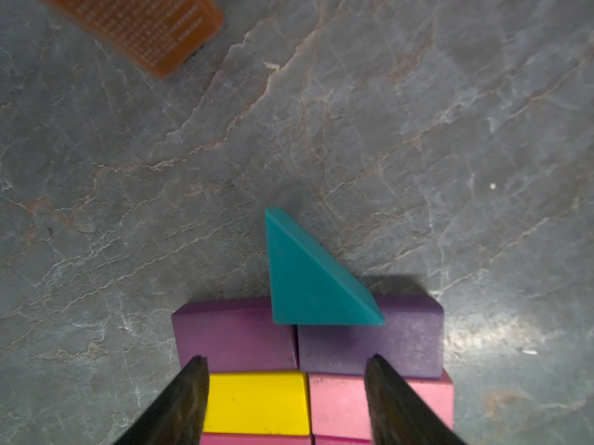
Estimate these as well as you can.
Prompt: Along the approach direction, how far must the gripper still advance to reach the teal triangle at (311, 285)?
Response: That'd be 0.012 m.

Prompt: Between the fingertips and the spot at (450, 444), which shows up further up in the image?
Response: The fingertips are further up in the image.

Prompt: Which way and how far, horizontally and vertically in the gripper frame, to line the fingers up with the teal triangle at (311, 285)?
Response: It's 0.010 m right and 0.027 m up.

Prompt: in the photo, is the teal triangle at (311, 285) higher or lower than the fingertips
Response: The teal triangle at (311, 285) is higher in the photo.

